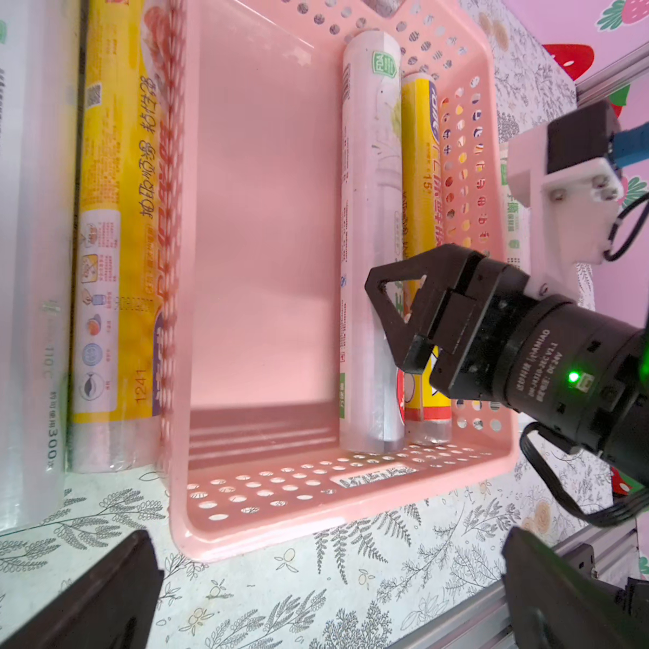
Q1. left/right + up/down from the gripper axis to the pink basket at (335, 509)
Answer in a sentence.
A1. The alignment correction needed for the pink basket at (335, 509) in the gripper's frame is 0.1 centimetres left and 6.5 centimetres down.

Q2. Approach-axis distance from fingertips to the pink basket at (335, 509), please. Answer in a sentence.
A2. The remaining forward travel before the fingers are even with the pink basket at (335, 509) is 6.1 centimetres.

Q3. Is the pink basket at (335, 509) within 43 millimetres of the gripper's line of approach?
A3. No

